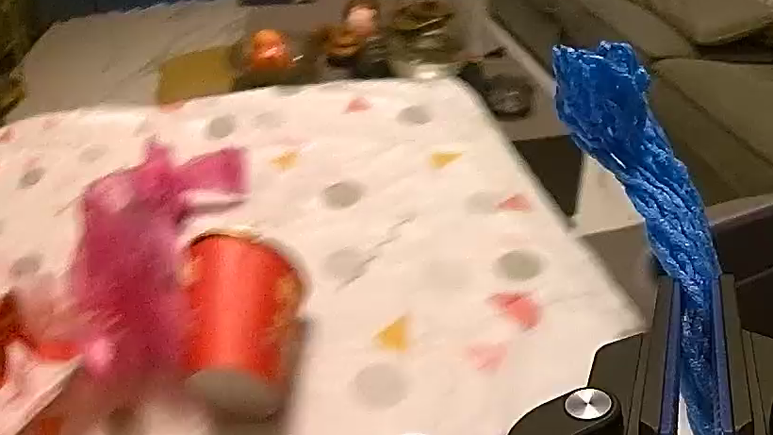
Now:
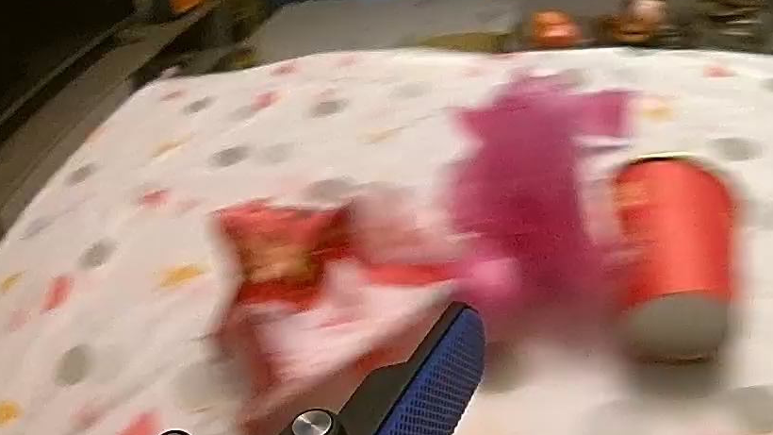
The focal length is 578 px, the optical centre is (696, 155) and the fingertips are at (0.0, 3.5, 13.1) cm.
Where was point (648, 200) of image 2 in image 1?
[202, 276]
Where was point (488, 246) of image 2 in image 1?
[97, 326]
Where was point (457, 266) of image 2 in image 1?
[81, 343]
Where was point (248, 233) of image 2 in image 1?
out of view
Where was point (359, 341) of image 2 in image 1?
[22, 415]
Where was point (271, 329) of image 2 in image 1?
out of view
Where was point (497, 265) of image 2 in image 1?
[101, 344]
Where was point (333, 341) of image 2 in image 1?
[9, 416]
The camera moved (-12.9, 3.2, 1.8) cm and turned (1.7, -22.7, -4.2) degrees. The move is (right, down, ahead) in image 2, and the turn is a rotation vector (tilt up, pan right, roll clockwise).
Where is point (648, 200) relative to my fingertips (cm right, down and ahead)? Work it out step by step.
Match in image 1: (202, 276)
Lens distortion: too large to triangulate
Depth ≈ 25.6 cm
Right of the camera = (x − centre x) × depth / focal length = (648 − 696) × 25.6 / 578 = -2.1 cm
Down from the camera = (y − centre y) × depth / focal length = (200 − 155) × 25.6 / 578 = 2.0 cm
From the fingertips = (right, down, depth) − fingertips = (-2.1, 2.0, 25.6) − (0.0, 3.5, 13.1) = (-2.1, -1.5, 12.5) cm
Between the fingers? no
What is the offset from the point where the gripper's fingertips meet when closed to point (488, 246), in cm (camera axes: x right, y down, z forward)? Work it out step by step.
Match in image 1: (97, 326)
Lens distortion: too large to triangulate
Depth ≈ 23.5 cm
Right of the camera ≈ -8.9 cm
Down from the camera ≈ 3.9 cm
From the fingertips = (right, down, depth) − fingertips = (-8.9, 3.9, 23.5) − (0.0, 3.5, 13.1) = (-8.9, 0.4, 10.4) cm
Between the fingers? no
